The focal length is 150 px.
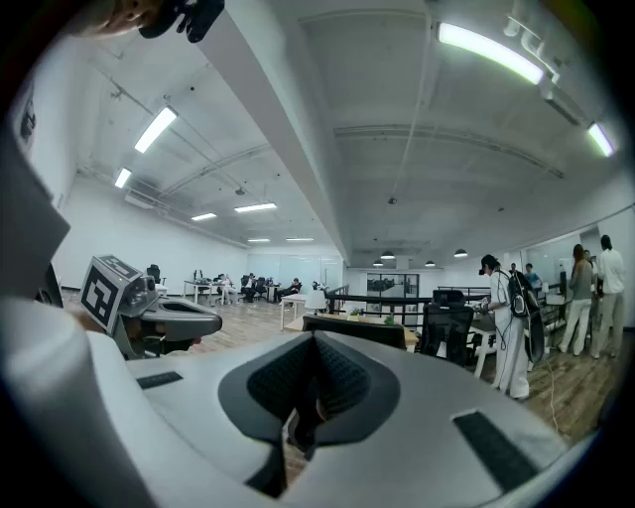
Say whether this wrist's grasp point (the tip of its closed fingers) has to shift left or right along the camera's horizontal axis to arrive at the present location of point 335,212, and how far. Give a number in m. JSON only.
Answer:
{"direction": "right", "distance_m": 0.331}

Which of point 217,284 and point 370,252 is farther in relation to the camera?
point 370,252

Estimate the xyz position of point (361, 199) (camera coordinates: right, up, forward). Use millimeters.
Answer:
(1253, 1478, 3957)

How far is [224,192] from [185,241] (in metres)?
2.923

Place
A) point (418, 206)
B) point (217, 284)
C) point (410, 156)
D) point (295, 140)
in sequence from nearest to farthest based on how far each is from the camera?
point (295, 140) → point (410, 156) → point (418, 206) → point (217, 284)

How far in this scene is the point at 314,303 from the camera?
4.600 ft

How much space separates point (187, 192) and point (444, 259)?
9.838 meters

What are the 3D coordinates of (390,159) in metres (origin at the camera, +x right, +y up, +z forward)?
(1.422, 1.809, 2.443)

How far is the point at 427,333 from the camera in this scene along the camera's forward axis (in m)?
1.284

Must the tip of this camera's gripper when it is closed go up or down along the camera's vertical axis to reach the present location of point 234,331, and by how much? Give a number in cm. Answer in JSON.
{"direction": "down", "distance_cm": 155.1}

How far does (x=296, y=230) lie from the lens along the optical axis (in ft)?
21.881

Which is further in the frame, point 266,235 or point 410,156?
point 266,235

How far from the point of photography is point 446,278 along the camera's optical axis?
16.417ft

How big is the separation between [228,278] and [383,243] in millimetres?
6607

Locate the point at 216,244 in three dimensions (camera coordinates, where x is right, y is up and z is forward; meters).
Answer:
(-4.611, 0.376, 6.147)

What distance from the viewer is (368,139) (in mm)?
2075

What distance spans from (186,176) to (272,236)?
4330mm

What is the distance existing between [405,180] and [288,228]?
4956mm

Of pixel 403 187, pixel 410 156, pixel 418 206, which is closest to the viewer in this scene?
pixel 410 156

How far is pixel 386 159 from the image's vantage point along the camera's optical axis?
2.458 m

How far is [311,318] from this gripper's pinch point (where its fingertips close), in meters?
0.355

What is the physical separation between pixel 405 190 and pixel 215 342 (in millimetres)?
5134

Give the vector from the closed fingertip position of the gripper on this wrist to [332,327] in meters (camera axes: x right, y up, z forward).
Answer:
(0.053, -0.161, 0.292)

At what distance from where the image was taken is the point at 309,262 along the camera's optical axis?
619.6 centimetres

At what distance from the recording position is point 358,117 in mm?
1597

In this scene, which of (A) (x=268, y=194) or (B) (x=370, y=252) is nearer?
(A) (x=268, y=194)

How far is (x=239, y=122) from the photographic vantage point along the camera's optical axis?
5.456 ft
